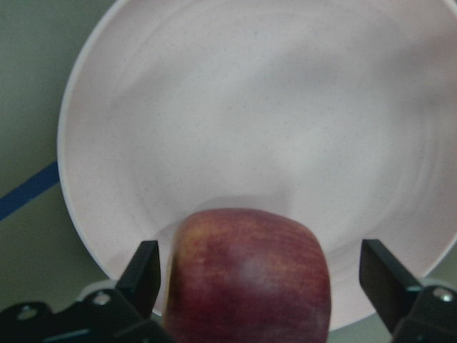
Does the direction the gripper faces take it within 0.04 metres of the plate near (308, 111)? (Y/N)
N

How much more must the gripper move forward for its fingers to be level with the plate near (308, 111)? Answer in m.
0.015 metres

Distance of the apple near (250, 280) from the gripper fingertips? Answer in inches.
1.7 inches

